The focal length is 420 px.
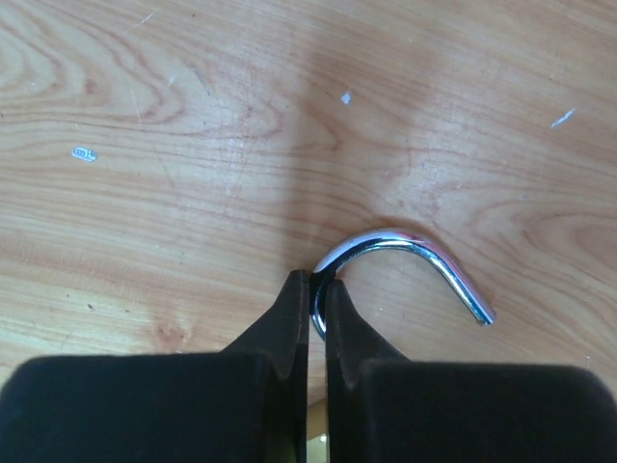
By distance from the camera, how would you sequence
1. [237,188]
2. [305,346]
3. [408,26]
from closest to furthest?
[305,346], [408,26], [237,188]

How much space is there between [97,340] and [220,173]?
92 mm

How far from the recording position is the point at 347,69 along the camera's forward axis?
0.384ft

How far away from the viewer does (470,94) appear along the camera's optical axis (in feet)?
0.388

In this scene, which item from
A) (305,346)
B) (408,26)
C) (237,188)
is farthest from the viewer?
(237,188)

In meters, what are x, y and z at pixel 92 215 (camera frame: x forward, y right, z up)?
(0.143, -0.073, 0.005)

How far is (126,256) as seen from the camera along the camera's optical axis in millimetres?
150

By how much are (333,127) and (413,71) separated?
0.027 meters

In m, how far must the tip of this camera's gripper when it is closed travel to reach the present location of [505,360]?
0.084

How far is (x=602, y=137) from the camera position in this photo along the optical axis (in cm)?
12.2

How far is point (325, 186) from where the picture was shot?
13.4 cm

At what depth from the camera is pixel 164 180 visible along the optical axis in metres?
0.136

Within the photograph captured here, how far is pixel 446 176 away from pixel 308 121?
1.84 inches

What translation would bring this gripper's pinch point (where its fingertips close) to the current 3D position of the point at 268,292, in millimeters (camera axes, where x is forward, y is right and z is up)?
(5, -18, -3)

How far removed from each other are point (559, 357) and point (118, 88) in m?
0.186

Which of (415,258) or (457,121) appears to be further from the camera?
(415,258)

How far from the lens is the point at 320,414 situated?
0.573 feet

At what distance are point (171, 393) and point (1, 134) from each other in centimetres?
13.6

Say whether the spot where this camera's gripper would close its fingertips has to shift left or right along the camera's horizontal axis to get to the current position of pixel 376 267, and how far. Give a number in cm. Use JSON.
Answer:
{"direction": "right", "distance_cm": 2.0}

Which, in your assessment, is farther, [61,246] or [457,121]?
[61,246]

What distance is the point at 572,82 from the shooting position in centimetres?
11.5

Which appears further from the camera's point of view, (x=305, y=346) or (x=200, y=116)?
(x=200, y=116)

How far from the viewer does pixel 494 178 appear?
13.0 cm

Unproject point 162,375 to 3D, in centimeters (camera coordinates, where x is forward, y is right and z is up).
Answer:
(3.4, -1.2, -1.2)

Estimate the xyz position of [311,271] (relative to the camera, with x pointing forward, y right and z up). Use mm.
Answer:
(148, 1, -14)

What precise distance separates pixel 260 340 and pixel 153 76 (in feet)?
0.270

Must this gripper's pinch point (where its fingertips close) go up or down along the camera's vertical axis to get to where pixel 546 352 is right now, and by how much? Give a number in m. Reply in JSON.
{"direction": "down", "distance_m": 0.028}
